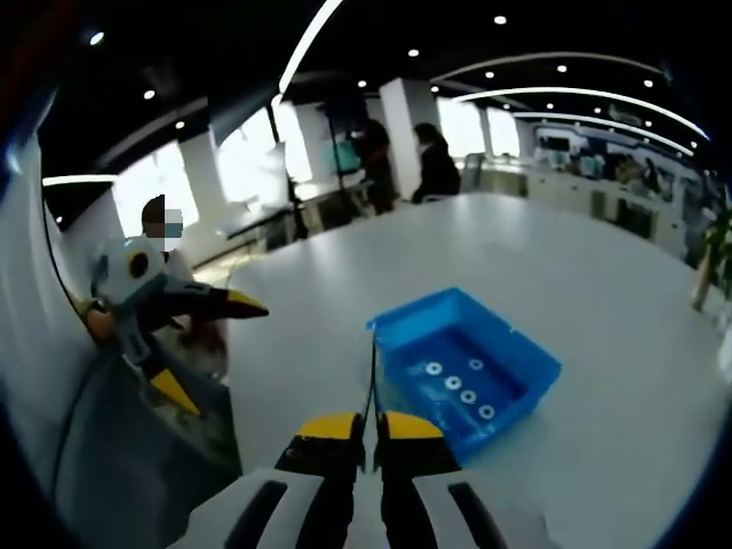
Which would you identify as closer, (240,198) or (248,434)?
(248,434)

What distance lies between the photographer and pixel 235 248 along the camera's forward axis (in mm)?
3715

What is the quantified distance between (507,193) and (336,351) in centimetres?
329.8

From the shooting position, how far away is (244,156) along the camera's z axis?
3.125m

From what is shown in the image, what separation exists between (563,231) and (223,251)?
4.403 m

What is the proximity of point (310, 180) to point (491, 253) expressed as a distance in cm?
397.6

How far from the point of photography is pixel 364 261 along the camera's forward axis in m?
0.538

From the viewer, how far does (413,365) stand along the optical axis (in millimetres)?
260

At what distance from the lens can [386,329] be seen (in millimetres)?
261

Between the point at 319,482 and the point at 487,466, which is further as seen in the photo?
the point at 487,466

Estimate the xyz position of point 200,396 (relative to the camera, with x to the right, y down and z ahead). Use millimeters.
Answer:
(-209, 129, 228)

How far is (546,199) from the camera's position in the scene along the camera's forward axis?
6.085 feet

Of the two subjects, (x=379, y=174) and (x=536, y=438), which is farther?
(x=379, y=174)

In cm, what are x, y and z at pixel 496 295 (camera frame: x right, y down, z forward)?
(20.2, 0.5, 34.6)

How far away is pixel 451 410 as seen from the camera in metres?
0.203

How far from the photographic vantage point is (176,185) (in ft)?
9.127

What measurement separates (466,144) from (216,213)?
4931 mm

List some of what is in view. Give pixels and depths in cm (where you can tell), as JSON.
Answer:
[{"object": "container", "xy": [538, 368], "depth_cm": 17.7}, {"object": "tweezers", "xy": [372, 366]}]
